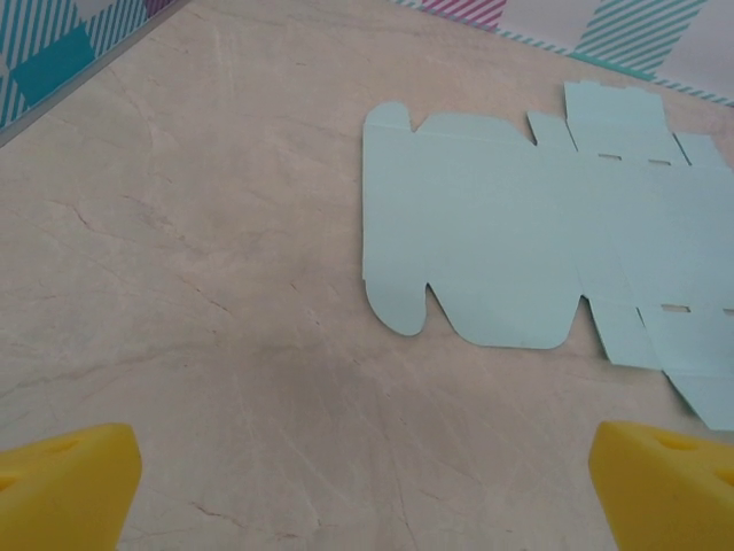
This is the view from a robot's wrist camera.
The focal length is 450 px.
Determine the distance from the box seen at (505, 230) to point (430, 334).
~4.1 inches
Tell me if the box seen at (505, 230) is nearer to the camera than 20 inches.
Yes
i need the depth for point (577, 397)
9.9 inches, roughly.
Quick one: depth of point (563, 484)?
Maybe 8.8 inches.
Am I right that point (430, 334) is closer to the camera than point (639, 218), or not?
Yes
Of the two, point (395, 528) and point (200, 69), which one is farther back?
Farther: point (200, 69)
